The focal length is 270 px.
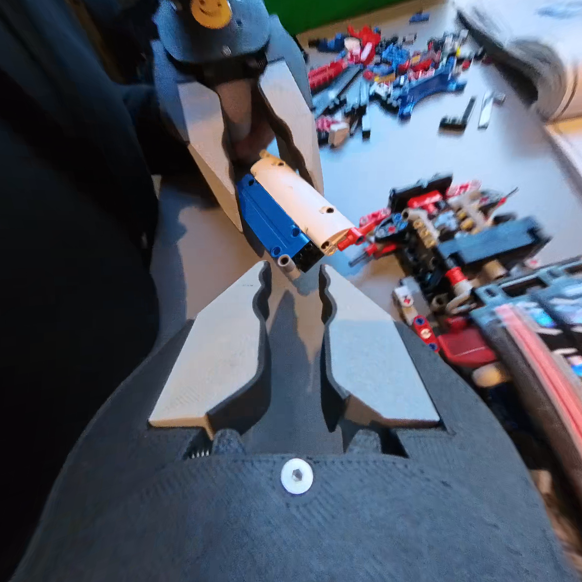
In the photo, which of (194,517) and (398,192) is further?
(398,192)

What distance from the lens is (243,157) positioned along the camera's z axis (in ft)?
0.84

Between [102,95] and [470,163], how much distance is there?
29.6 cm

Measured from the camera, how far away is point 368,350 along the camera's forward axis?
3.23 inches

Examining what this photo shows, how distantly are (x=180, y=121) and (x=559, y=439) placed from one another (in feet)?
0.79

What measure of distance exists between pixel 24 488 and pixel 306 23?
59.2 cm

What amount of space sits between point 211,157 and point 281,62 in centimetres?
8.5

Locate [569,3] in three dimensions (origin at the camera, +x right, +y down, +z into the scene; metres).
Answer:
(0.295, -0.302, 0.278)

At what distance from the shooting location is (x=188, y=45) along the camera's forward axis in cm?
17.6

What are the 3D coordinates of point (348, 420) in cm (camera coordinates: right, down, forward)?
(1.6, 3.5, 7.1)

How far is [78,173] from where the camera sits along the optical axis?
0.18 m

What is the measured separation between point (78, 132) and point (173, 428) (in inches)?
8.25

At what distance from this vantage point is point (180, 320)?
223mm

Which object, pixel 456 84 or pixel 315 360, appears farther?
pixel 456 84

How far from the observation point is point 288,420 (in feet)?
0.56

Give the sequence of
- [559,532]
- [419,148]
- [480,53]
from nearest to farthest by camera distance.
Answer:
1. [559,532]
2. [419,148]
3. [480,53]

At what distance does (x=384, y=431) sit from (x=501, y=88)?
0.36 m

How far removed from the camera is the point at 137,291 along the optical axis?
21.7cm

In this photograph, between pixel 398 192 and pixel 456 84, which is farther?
pixel 456 84

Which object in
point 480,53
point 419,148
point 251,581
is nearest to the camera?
point 251,581

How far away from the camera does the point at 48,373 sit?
0.487ft

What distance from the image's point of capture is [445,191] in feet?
0.62

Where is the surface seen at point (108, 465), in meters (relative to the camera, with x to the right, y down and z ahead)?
(-0.037, 0.036, 0.055)
